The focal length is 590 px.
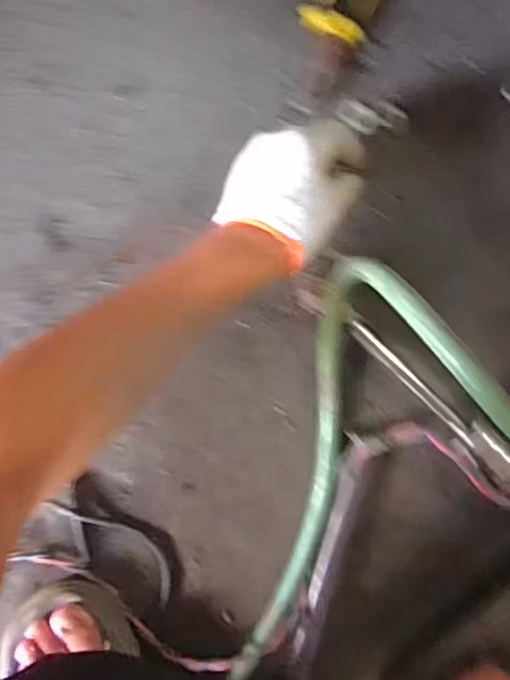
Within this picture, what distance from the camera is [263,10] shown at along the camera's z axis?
515 mm

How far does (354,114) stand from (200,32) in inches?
6.22

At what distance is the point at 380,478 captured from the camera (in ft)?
1.923

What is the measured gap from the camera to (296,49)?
1.700 ft

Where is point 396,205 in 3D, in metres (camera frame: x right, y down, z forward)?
(0.133, -0.127, 0.555)

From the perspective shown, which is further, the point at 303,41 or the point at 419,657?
the point at 419,657

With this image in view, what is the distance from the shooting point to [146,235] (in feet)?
1.723

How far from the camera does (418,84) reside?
1.746ft

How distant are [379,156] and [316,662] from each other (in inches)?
19.34

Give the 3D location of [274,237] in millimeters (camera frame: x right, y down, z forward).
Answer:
(13, -71, 406)

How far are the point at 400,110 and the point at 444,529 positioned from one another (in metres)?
0.405

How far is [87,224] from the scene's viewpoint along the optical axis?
1.709ft

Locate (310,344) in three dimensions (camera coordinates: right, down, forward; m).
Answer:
(0.052, 0.004, 0.553)

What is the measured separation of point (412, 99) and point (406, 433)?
30.3 cm

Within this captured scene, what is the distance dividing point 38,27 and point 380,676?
0.683 m

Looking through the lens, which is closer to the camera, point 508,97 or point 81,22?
point 81,22

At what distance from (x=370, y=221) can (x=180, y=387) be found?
0.239 meters

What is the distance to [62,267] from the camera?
522 mm

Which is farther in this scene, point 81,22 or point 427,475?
point 427,475

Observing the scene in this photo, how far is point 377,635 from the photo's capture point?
1.966ft

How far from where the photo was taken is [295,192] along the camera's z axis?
1.337 ft
